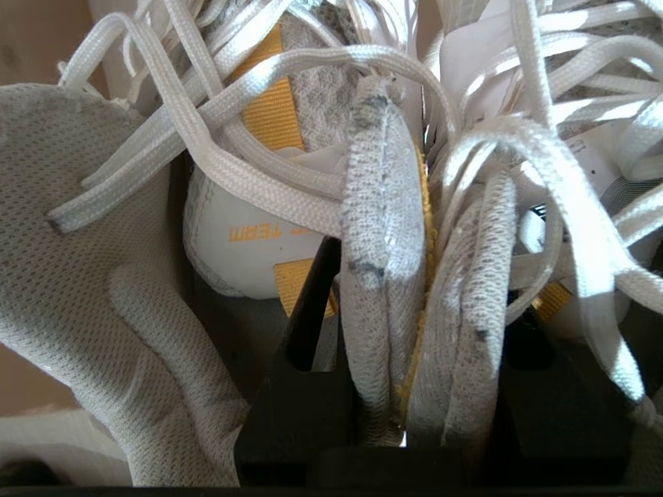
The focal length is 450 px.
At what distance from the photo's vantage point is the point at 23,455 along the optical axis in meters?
0.54

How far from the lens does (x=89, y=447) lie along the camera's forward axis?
0.54 metres

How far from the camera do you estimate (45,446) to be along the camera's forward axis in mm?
536

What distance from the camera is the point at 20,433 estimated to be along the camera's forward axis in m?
0.52
